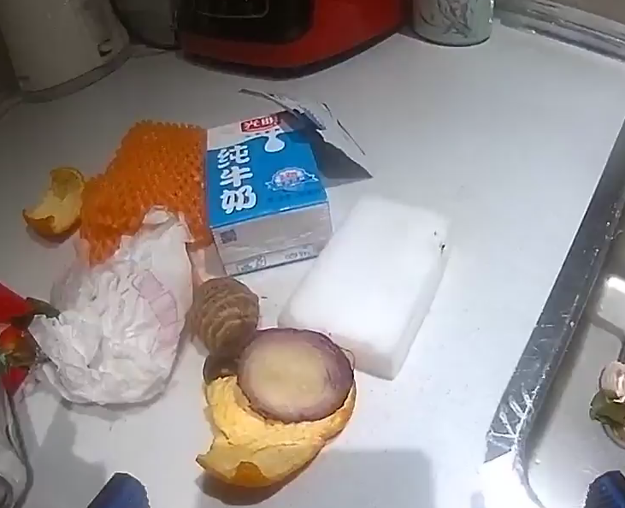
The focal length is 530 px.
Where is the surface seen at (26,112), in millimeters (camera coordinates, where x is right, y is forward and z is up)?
(-336, 540, 175)

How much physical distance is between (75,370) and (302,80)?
1.106 feet

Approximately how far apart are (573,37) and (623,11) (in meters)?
0.066

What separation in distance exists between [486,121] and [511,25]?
222mm

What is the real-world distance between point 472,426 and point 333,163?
21.2 centimetres

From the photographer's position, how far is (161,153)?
1.159 ft

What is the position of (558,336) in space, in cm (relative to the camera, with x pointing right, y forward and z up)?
(12.5, 24.5, -4.0)

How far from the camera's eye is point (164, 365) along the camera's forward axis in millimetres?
244

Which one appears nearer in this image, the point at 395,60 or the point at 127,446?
the point at 127,446

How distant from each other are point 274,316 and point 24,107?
48.2 cm

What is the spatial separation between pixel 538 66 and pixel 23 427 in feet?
1.666

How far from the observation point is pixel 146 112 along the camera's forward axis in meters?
0.470

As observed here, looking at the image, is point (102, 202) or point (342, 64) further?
point (342, 64)

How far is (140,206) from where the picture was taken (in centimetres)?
29.7

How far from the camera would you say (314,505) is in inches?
8.00

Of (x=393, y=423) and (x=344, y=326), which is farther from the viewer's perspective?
(x=344, y=326)

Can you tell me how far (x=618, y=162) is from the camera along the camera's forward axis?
342mm

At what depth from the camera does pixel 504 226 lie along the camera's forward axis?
30.5cm

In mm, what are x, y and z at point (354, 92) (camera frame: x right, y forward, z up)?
(34, 439, 139)

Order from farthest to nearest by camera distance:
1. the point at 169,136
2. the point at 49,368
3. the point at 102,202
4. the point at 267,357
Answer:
the point at 169,136
the point at 102,202
the point at 49,368
the point at 267,357

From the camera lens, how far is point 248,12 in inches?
17.43

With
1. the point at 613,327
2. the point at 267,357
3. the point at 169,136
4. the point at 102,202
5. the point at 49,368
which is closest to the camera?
the point at 267,357

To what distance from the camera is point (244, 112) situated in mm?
439
